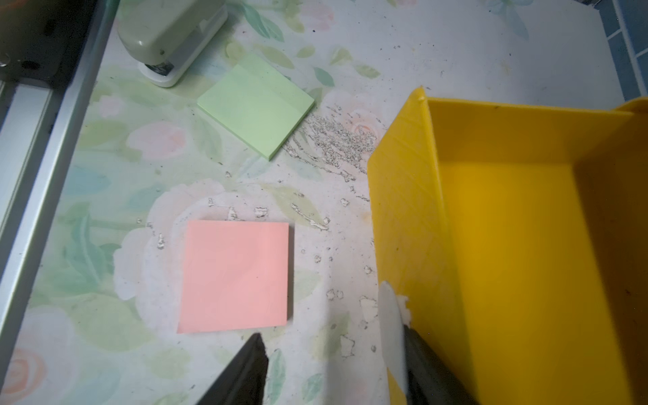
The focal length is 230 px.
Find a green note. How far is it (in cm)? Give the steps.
Location: (255, 102)
Edges: (223, 77), (292, 131)
Size in the image = sqrt((292 - 223)^2 + (131 - 77)^2) = 88 px
Physical size ≈ 8.1 cm
Depth = focal length * physical size / size in the image = 230 * 8.1 / 88 = 21.2 cm
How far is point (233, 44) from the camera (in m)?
0.233
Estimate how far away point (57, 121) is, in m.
0.181
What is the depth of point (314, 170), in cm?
22.5
